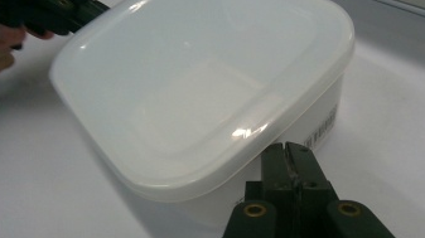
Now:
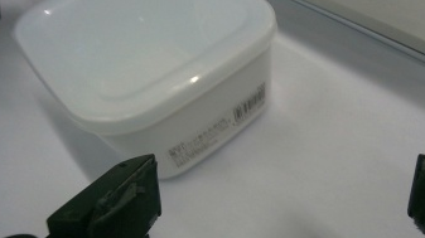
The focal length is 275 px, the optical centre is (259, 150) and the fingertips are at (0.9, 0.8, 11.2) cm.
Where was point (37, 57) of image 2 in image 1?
[77, 103]
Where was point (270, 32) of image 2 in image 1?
[351, 46]
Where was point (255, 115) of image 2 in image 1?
[323, 141]
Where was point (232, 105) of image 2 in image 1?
[304, 137]
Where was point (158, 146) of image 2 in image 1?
[225, 200]
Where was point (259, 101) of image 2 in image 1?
[329, 125]
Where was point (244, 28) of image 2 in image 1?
[317, 45]
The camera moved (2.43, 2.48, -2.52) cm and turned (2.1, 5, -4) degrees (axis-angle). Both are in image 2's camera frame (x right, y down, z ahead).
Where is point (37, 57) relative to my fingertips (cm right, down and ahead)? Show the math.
In image 1: (77, 103)
Lens distortion: small
Corrected for the turn = (77, 103) rotated by (-2.1, -5, 4) degrees = (45, 96)
Disparity in y = 96 − 57 = 39 px
Pixels from centre = 96 − 150 = -54 px
Depth = (focal length × move down − pixels from centre × move ahead) ÷ disparity = (275 × 2.48 − (-54) × (-2.52)) ÷ 39 = (682 − 136.08) ÷ 39 = 545.92 ÷ 39 = 14.0 cm
Right of the camera ≈ -11.5 cm
Down from the camera ≈ -4.8 cm
Offset = (right, down, depth) − fingertips = (-11.5, -4.8, 14.0) − (0.9, 0.8, 11.2) = (-12.4, -5.6, 2.8) cm
Between the fingers? no
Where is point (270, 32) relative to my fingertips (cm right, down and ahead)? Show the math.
In image 1: (351, 46)
Lens distortion: small
Corrected for the turn = (351, 46) rotated by (-2.1, -5, 4) degrees = (330, 65)
Disparity in x = 330 − 270 = 60 px
Pixels from centre = 330 − 259 = 71 px
Depth = (focal length × move right − pixels from centre × move ahead) ÷ disparity = (275 × 2.43 − 71 × (-2.52)) ÷ 60 = (668.25 − (-178.92)) ÷ 60 = 847.17 ÷ 60 = 14.1 cm
Right of the camera = (x − centre x) × depth ÷ focal length = (270 − 259) × 14.1 ÷ 275 = 0.6 cm
Down from the camera = (y − centre y) × depth ÷ focal length = (32 − 150) × 14.1 ÷ 275 = -6.1 cm
Offset = (right, down, depth) − fingertips = (0.6, -6.1, 14.1) − (0.9, 0.8, 11.2) = (-0.3, -6.9, 2.9) cm
Between the fingers? no
